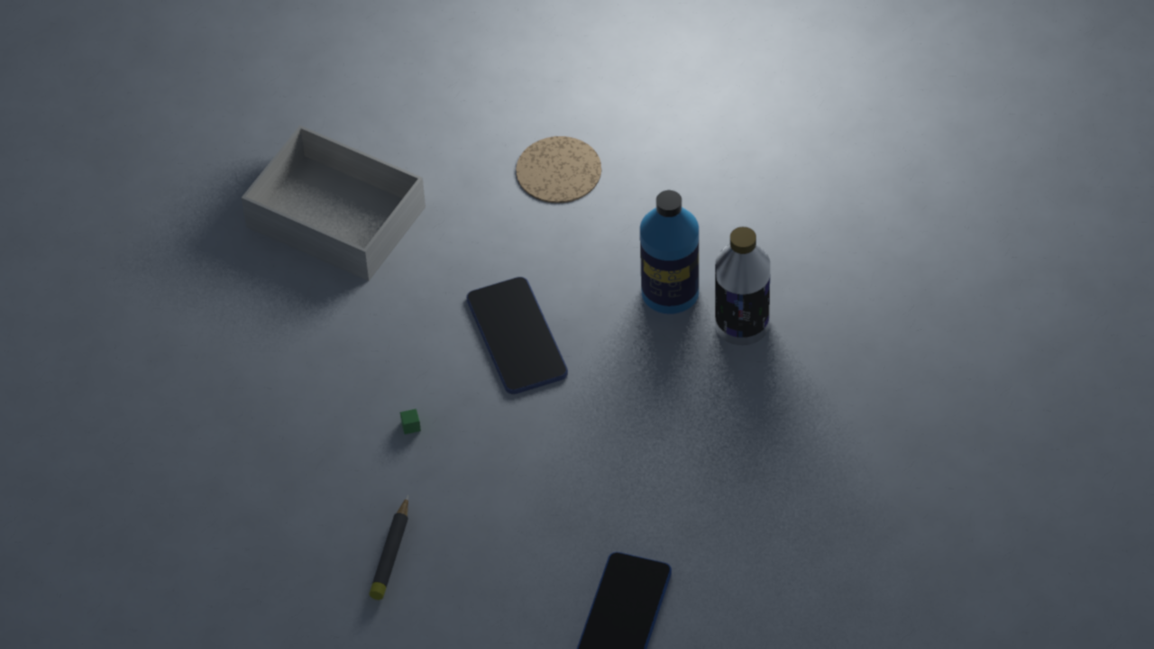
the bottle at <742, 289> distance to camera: 4.02 meters
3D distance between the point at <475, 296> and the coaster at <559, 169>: 0.22 meters
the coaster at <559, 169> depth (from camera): 4.26 meters
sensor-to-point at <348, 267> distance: 4.17 meters
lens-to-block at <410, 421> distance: 4.02 meters
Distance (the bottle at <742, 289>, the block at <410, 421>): 0.41 meters
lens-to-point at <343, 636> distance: 3.87 meters
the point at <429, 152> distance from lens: 4.29 meters
